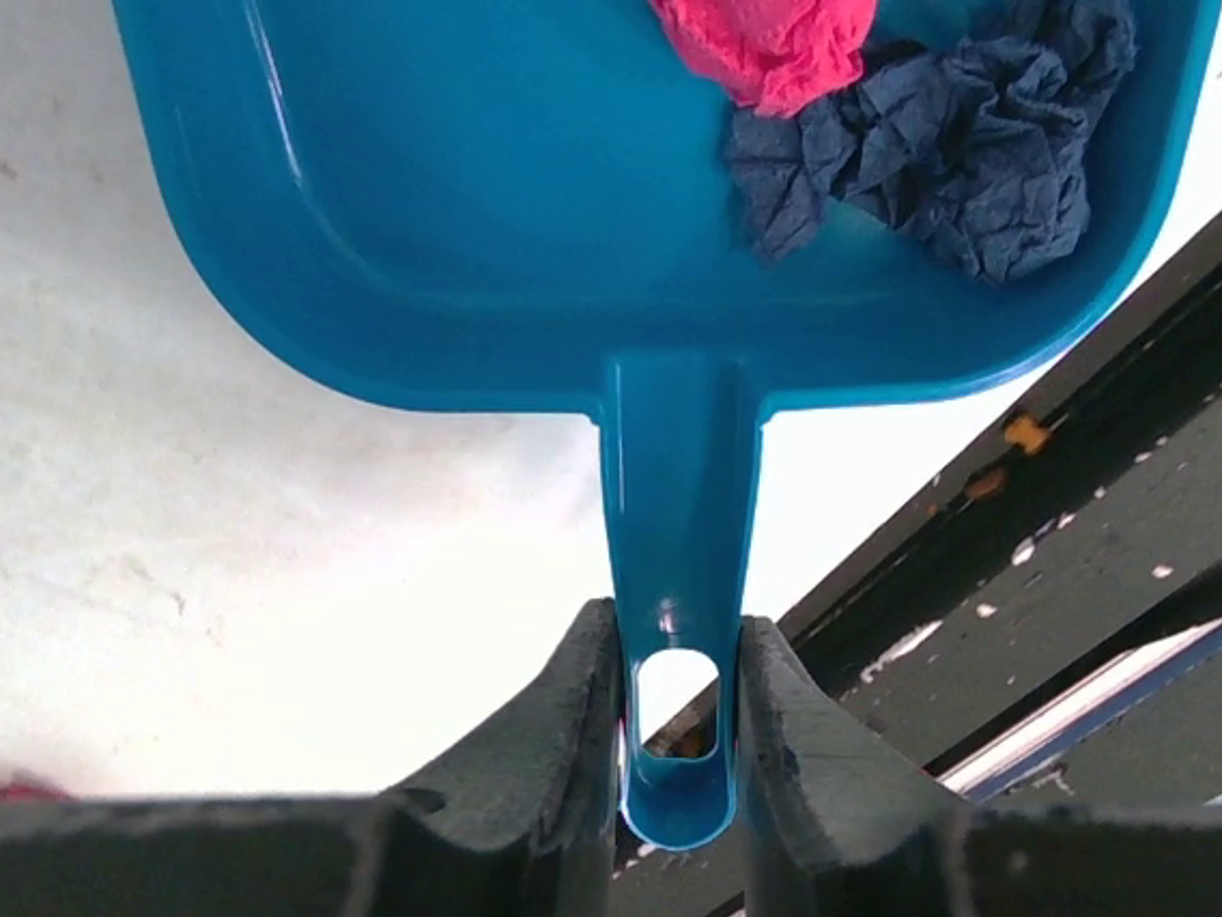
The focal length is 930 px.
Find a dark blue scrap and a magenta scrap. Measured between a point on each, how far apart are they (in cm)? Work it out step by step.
Dark blue scrap: at (969, 140), depth: about 11.2 cm
Magenta scrap: at (760, 44), depth: about 10.2 cm
Offset in the image plane: about 2.7 cm
Depth offset = 11.2 - 10.2 = 1.0 cm
Total distance = sqrt(offset in the image plane^2 + depth offset^2) = sqrt(2.7^2 + 1.0^2) = 2.9 cm
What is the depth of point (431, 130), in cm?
11.9
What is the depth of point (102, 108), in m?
0.131
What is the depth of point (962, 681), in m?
0.223
